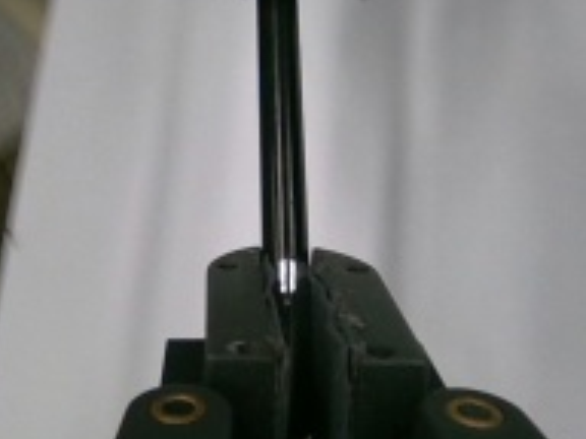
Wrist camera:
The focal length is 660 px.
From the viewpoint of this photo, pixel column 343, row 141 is 0.204 metres away.
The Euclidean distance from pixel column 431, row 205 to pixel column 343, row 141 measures 0.032 metres.
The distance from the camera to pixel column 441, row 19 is 0.217 metres.
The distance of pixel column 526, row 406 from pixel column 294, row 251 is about 0.107 metres.
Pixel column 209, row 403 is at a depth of 0.072 metres.
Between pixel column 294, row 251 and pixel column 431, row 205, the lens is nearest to pixel column 294, row 251.
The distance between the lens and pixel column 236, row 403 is 0.077 metres.
